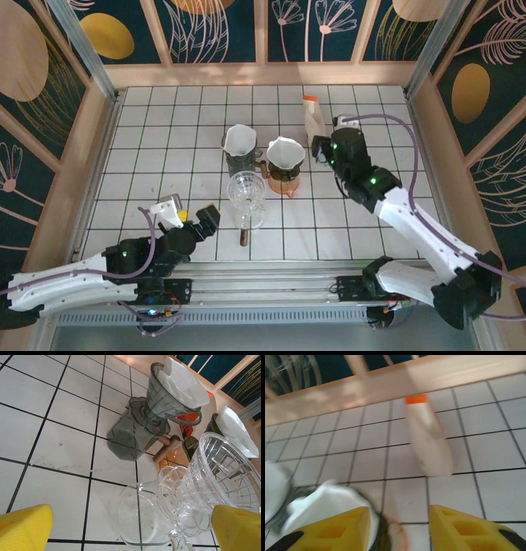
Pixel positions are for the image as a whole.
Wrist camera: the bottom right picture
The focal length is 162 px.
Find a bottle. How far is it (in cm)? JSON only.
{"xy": [428, 445], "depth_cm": 30.2}
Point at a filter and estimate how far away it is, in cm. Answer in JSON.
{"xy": [326, 503], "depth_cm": 19.3}
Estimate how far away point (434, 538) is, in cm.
8.2
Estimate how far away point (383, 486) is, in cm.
38.2
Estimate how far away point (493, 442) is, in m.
0.365
